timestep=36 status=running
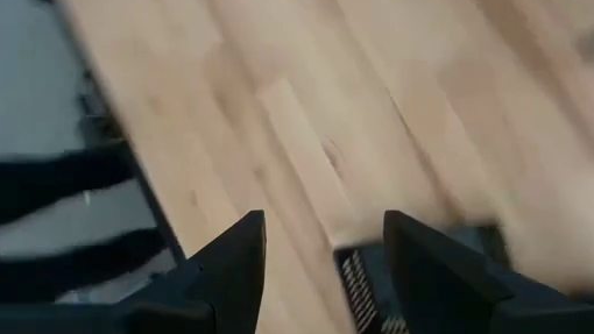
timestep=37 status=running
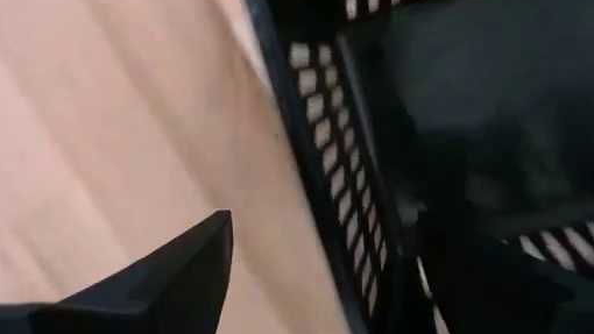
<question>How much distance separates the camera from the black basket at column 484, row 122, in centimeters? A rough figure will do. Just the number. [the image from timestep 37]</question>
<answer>13</answer>
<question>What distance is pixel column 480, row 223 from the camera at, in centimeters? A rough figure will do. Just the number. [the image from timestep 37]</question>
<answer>14</answer>
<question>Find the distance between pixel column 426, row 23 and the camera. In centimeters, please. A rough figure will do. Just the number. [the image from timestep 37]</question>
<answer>13</answer>
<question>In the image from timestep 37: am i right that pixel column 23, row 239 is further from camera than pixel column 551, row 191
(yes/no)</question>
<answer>Yes.</answer>
